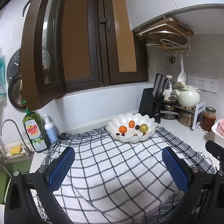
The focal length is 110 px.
Which is the closer of the two, the spot at (177, 87) or the checked cloth at (112, 165)?
A) the checked cloth at (112, 165)
B) the spot at (177, 87)
A) the checked cloth at (112, 165)
How far is the spot at (31, 150) from me, looking through this camera?
A) 25 cm
B) 98 cm
C) 49 cm
C) 49 cm
At what distance from the camera does the white scalloped bowl at (146, 136) appear?
A) 47 cm
B) 11 cm
C) 23 cm
D) 95 cm
A) 47 cm
